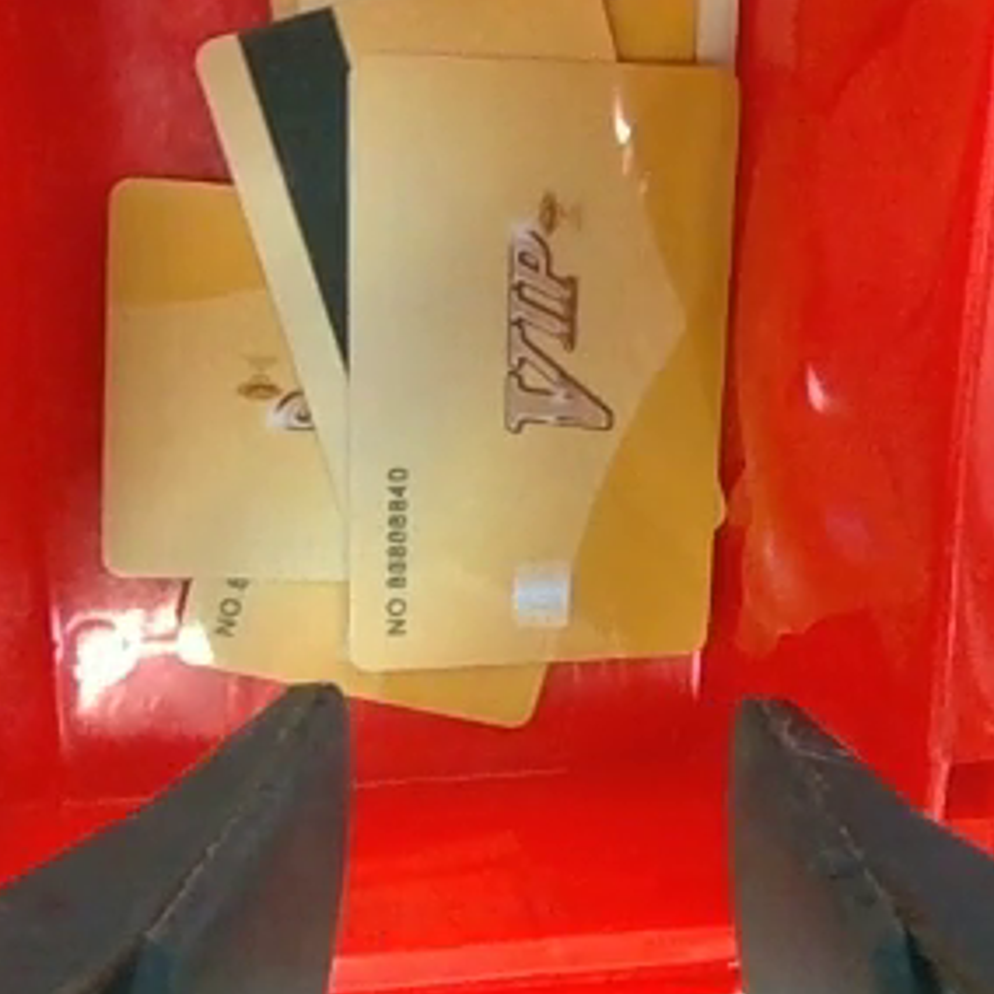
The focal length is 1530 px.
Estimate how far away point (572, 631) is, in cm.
23.0
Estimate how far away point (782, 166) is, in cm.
21.0
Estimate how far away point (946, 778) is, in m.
0.170
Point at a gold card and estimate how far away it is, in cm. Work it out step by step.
Position in the image: (537, 285)
Opposite edges: (539, 661), (544, 66)
Size in the image = √((544 − 539)² + (661 − 66)²) = 595 px
Actual size ≈ 8.6 cm
Depth = focal length × actual size / size in the image = 1530 × 8.6 / 595 = 22.1 cm
